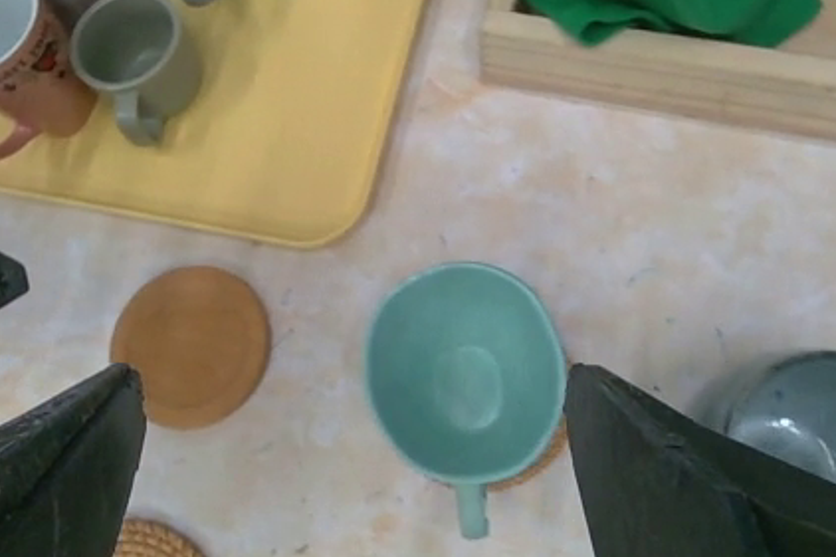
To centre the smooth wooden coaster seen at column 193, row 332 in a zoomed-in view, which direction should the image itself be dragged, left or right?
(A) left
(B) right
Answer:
B
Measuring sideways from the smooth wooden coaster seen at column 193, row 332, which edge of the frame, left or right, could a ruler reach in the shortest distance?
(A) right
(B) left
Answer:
B
